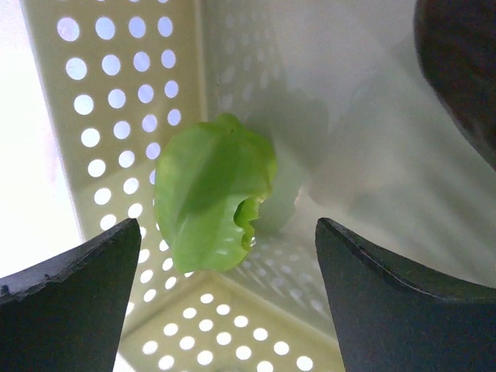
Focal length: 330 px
(1) What distance separates the green pepper seen at (211,201) from the camera? Roughly is fine. Tell me briefly.
Solution: From the lens, the green pepper seen at (211,201) is about 15 cm away.
